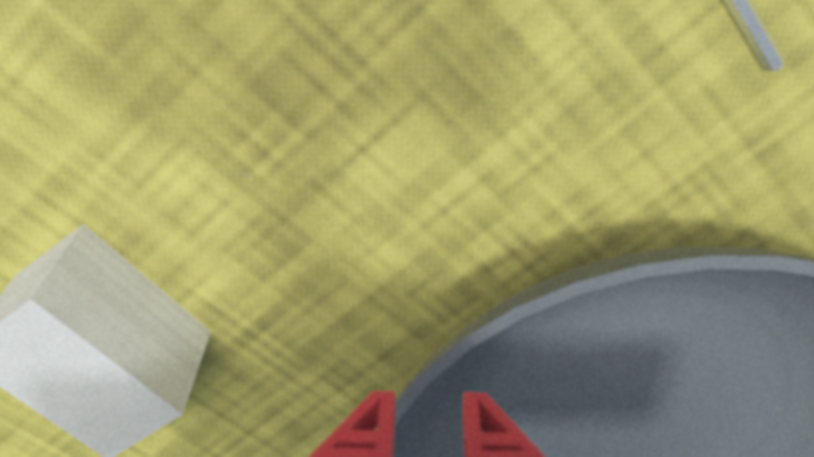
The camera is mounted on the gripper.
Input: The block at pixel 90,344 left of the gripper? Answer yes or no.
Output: Yes
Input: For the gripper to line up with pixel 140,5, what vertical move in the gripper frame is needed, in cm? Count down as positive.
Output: -4.7
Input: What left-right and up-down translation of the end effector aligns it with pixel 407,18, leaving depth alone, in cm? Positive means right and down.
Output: [-0.5, -4.4]
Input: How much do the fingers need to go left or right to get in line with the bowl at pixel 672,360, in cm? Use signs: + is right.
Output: +6.3
